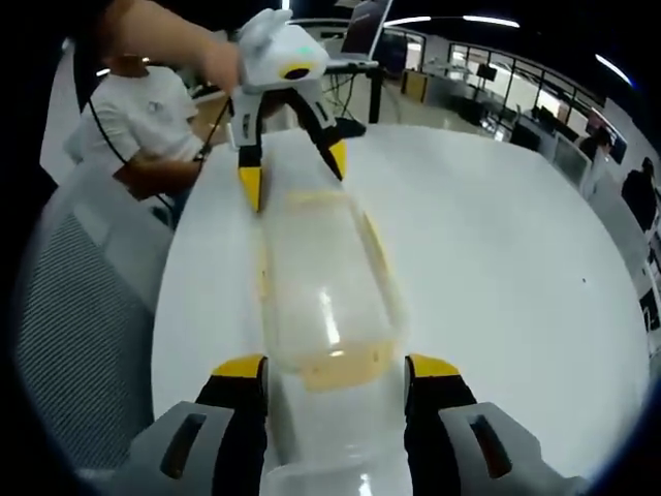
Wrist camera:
The distance from the camera to the end latch located at x=336, y=370 is 14.5cm.
The distance from the camera to pixel x=302, y=393 is 13.4cm.
The distance from the camera to pixel x=402, y=352 is 15.2cm.
